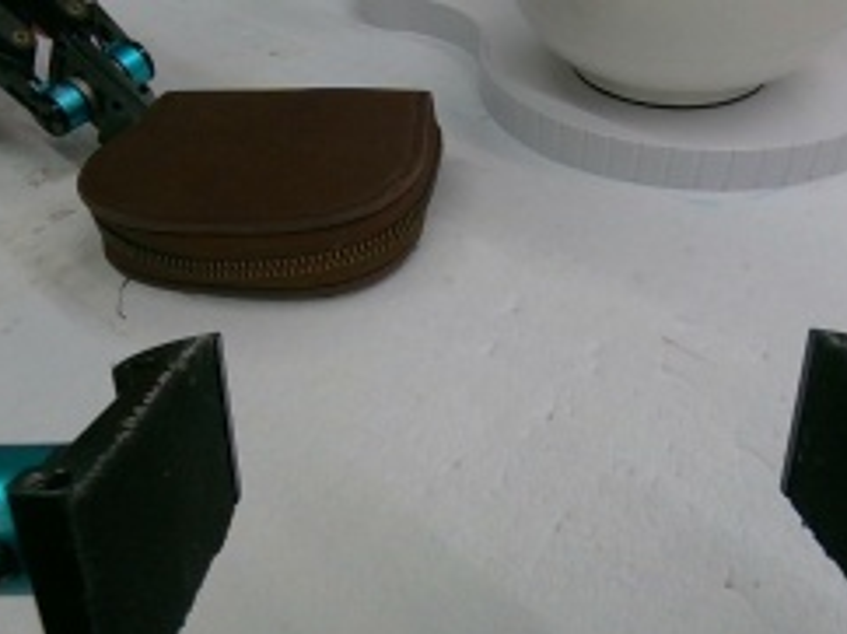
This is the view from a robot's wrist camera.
### Test: the pouch width greater than 9 in?
No.

